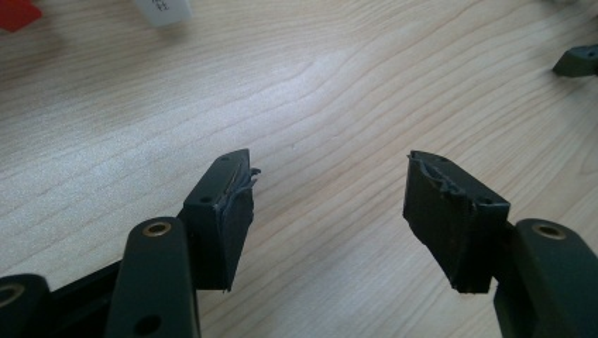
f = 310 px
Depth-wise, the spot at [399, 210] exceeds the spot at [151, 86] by 26 millimeters.
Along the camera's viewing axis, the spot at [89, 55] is 110 millimeters out.
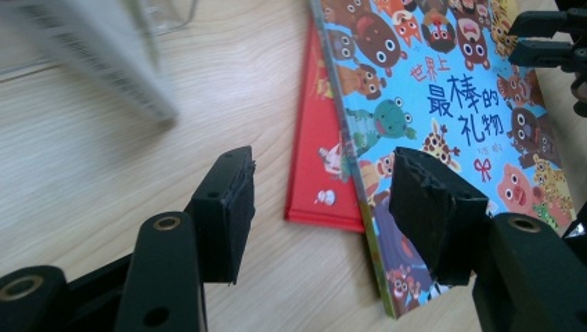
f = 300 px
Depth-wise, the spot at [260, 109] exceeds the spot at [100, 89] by 40 millimeters.
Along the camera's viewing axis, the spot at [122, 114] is 171 millimeters out.
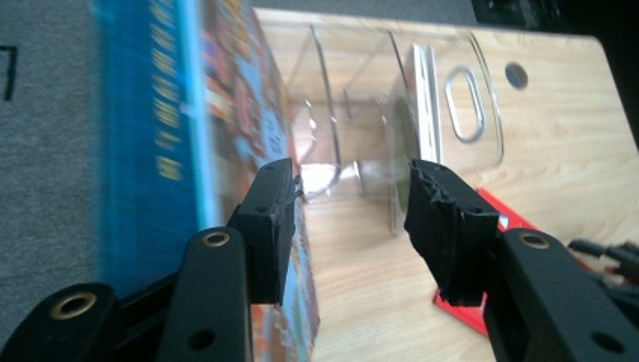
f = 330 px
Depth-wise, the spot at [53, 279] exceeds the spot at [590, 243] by 371 millimeters.
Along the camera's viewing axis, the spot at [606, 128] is 591 millimeters out.
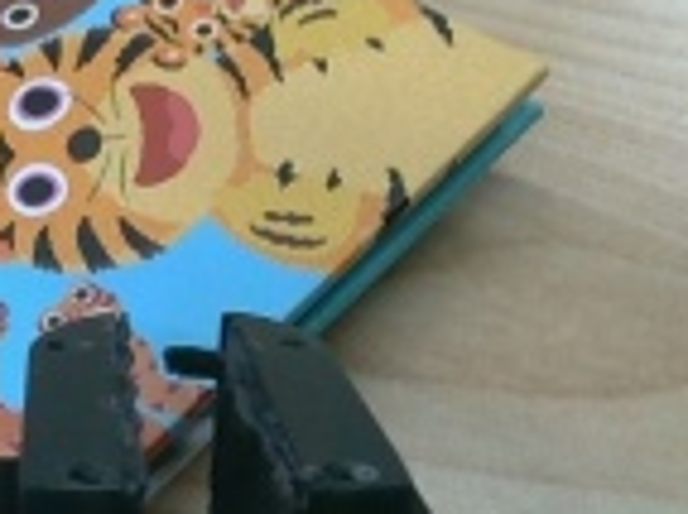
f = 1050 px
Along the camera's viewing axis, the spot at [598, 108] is 168 millimeters out.
